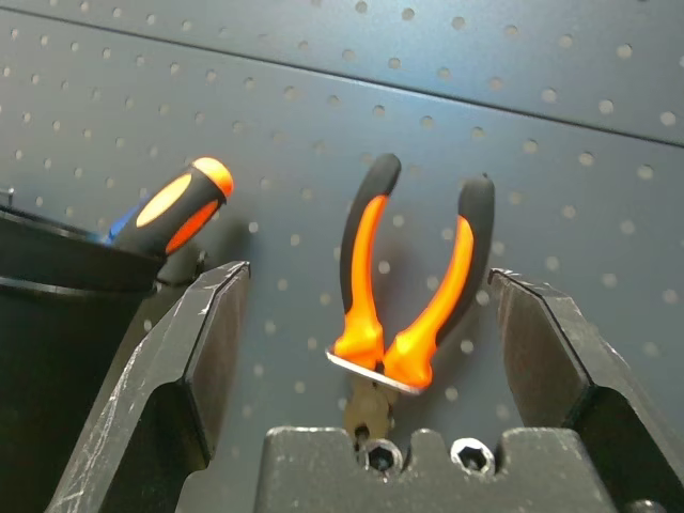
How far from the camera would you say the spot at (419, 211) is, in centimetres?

20.8 cm.

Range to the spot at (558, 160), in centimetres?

19.3 cm.

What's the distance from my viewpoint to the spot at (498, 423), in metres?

0.195 m.

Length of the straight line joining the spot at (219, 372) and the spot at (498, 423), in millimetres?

151 mm.

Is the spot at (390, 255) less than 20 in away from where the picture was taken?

Yes.

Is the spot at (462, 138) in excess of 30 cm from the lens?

No.

